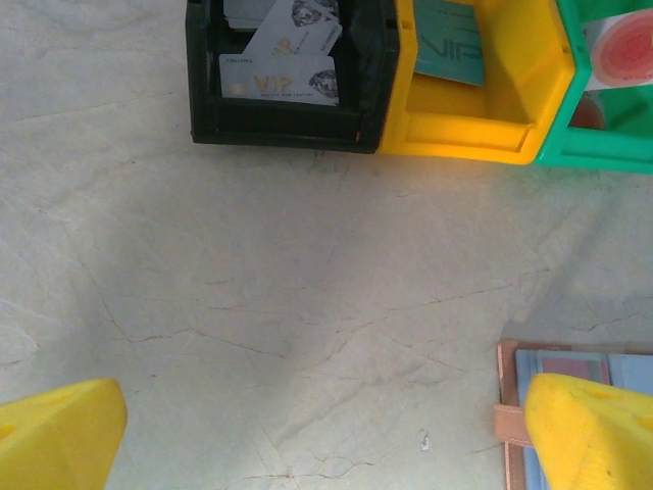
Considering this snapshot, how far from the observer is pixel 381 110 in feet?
0.830

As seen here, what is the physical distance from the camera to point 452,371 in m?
0.269

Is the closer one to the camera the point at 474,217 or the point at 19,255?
the point at 19,255

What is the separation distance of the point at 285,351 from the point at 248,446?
5.8 cm

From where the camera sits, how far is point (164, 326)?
0.241m

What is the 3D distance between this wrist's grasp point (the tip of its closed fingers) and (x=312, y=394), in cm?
16.5

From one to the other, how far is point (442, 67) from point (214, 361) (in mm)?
281

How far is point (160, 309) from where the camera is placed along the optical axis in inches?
9.56

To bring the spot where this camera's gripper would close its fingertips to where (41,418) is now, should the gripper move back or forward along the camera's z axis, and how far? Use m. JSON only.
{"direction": "back", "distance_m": 0.022}

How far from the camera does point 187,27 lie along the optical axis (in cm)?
21.1

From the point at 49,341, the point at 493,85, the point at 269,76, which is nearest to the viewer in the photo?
the point at 49,341

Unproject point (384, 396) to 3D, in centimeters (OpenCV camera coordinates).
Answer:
(4.1, 9.6, 25.6)

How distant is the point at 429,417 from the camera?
25.8cm

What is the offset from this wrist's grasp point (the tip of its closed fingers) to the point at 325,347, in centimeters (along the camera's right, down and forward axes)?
(0.3, 3.0, 16.4)

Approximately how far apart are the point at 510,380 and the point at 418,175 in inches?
6.28

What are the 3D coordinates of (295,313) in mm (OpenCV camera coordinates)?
(-16, 43, 258)

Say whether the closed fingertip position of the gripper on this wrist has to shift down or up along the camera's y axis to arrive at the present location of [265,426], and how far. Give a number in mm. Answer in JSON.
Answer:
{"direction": "down", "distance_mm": 72}

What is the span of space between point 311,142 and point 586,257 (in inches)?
9.34

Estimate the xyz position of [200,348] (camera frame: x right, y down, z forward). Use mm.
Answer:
(-73, 62, 241)

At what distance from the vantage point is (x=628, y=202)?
34.1 centimetres

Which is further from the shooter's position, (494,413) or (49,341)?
(494,413)

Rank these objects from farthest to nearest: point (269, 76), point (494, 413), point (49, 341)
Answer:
point (269, 76), point (494, 413), point (49, 341)

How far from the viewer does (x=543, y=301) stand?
298mm

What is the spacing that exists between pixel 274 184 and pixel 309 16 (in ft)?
0.451

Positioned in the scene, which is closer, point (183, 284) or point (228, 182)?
point (183, 284)

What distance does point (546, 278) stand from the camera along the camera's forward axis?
30.4 cm

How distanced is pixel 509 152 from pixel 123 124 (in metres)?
0.270
